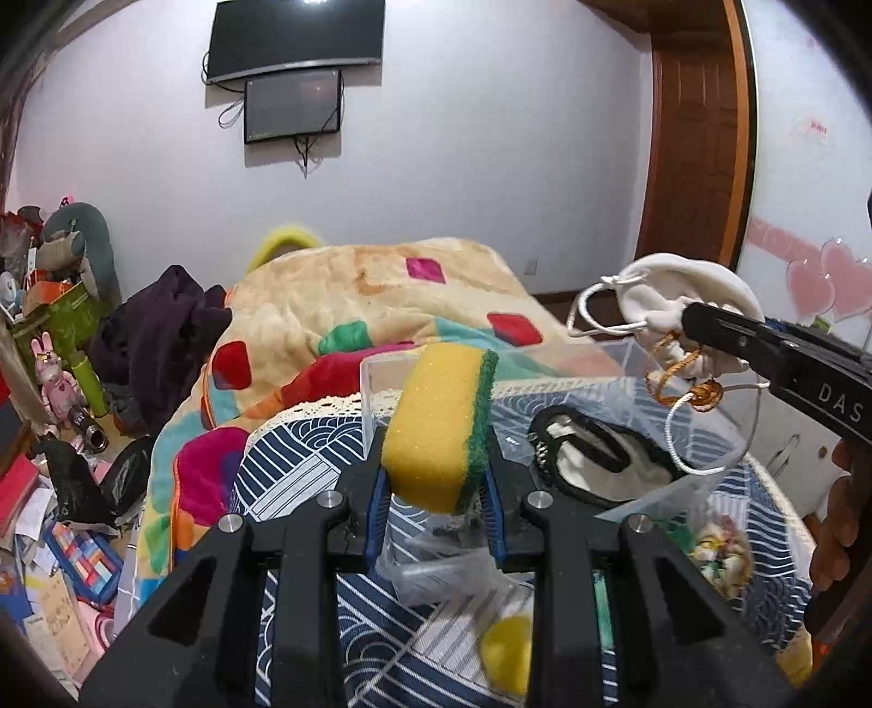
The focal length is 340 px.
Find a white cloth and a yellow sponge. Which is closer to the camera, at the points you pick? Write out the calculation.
White cloth: at (676, 281), depth ≈ 13.3 cm
Yellow sponge: at (434, 453), depth ≈ 8.9 cm
Compare the depths: 8.9 < 13.3
Closer to the camera: yellow sponge
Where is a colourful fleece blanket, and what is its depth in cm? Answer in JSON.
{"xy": [316, 311], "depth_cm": 60.5}
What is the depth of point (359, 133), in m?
1.166
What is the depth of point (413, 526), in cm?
20.0
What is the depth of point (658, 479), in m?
0.196
